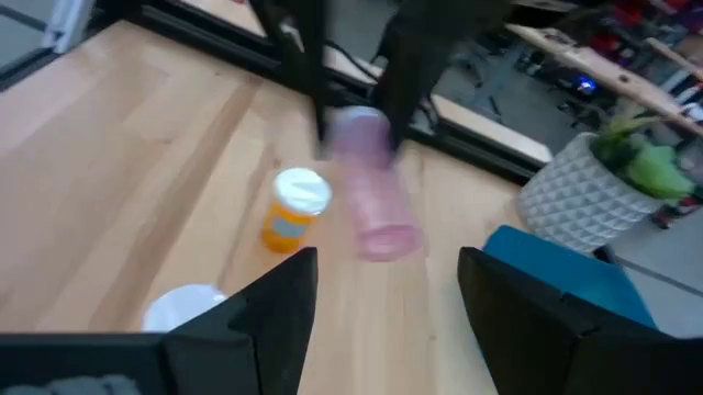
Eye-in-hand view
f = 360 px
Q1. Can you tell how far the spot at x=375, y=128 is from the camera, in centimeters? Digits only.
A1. 15

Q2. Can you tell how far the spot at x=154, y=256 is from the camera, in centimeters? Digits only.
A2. 27

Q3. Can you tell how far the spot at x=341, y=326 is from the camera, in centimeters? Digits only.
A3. 29

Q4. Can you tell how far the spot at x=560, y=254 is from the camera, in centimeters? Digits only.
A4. 38

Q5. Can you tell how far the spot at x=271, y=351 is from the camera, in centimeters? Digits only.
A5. 7

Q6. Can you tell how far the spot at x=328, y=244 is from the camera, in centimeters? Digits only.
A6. 34

